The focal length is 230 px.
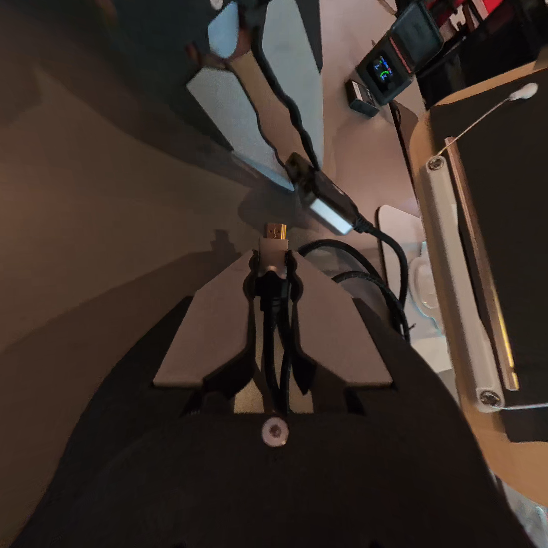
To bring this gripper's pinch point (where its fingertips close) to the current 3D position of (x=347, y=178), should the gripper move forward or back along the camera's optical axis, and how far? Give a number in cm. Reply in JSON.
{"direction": "forward", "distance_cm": 13.5}

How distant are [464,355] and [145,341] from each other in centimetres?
22.4

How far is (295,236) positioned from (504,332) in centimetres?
18.2

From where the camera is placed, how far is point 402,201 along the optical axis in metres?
0.36

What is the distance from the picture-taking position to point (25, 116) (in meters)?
0.13

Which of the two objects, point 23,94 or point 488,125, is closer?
point 23,94

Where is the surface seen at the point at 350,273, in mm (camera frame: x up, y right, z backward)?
(0, 77, -232)

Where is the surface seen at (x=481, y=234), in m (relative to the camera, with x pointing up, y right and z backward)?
(0.033, 0.173, -0.192)

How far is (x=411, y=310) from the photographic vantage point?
0.30m

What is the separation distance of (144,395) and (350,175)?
31.0 cm

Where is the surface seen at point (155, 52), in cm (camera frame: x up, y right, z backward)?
(10.6, -5.6, -11.0)

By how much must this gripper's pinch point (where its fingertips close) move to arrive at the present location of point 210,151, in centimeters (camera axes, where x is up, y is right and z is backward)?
(8.6, -5.1, -3.4)

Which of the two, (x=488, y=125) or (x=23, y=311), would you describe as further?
(x=488, y=125)

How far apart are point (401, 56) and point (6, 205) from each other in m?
0.48

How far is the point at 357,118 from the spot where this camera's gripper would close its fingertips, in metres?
0.30

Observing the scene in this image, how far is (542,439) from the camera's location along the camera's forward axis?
16.3cm

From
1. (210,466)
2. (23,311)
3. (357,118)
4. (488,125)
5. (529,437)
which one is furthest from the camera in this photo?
(357,118)

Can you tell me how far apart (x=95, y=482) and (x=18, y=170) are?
6.20 inches

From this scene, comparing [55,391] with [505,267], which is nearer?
[55,391]

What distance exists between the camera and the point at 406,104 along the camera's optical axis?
456 millimetres

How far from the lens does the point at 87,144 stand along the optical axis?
14.0 cm

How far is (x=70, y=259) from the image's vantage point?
0.408ft

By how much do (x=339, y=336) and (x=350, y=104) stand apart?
37.0 centimetres

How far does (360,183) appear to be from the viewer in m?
0.30

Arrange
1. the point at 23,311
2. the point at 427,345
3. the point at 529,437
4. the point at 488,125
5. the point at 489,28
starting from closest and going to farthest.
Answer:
1. the point at 23,311
2. the point at 529,437
3. the point at 488,125
4. the point at 427,345
5. the point at 489,28

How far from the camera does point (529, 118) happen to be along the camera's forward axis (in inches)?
7.44

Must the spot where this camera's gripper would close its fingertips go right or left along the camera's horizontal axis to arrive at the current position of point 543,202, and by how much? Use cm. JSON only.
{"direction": "right", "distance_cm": 20.9}
